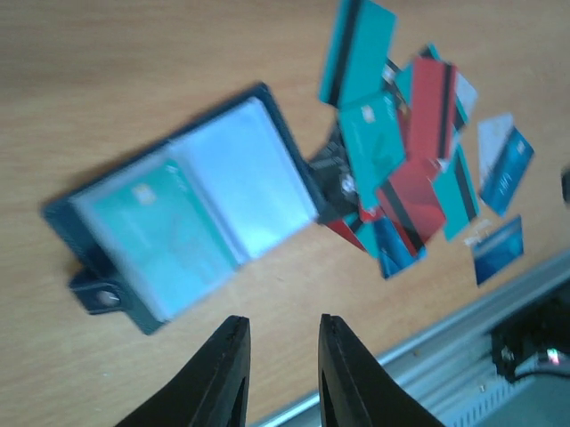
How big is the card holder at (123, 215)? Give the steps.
Actual size ≈ 16.8 cm
Opposite edges: (69, 285), (299, 153)
Apparent size = √((299 - 69)² + (285 - 153)²) = 265 px
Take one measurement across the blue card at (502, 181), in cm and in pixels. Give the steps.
Actual size ≈ 8.7 cm
Opposite edges: (490, 207), (524, 137)
Apparent size = √((524 - 490)² + (207 - 137)²) = 78 px
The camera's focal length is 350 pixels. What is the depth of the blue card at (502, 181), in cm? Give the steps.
Depth = focal length × actual size / apparent size = 350 × 8.7 / 78 = 39.0 cm
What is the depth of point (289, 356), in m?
0.289
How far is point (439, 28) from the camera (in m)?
0.297
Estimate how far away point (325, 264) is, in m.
0.288
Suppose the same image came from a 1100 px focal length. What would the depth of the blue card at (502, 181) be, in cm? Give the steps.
Depth = focal length × actual size / apparent size = 1100 × 8.7 / 78 = 122.7 cm
